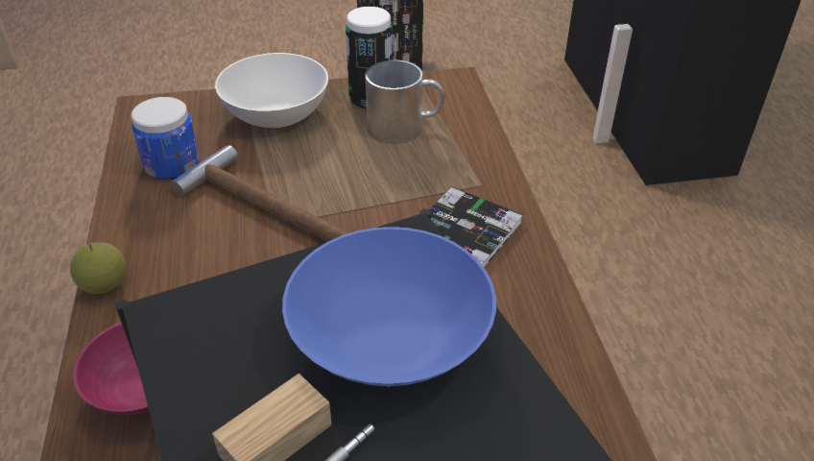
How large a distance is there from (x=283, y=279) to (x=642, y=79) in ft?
6.453

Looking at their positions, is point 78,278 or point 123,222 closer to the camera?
point 78,278

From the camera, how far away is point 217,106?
51.43 inches

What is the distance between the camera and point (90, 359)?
0.860 metres

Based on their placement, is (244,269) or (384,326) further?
(244,269)

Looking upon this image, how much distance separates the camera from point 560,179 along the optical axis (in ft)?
8.214

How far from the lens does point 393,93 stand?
1.161 meters

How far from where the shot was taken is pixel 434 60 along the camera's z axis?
10.130 ft

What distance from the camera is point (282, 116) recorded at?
3.915 ft

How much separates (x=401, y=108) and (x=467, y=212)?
21.4 cm

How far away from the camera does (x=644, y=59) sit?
2.383 m

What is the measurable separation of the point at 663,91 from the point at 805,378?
896 mm

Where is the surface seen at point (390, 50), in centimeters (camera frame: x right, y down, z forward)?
(-2.7, -29.1, 124.3)

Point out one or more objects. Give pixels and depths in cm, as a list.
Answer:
- block (275, 424): 56.4 cm
- jar (164, 137): 110.1 cm

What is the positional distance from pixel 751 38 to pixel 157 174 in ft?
5.744

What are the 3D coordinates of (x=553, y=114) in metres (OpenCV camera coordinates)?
(0.532, -0.420, 2.789)

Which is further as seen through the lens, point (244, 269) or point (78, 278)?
point (78, 278)

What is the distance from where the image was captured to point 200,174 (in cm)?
112.8
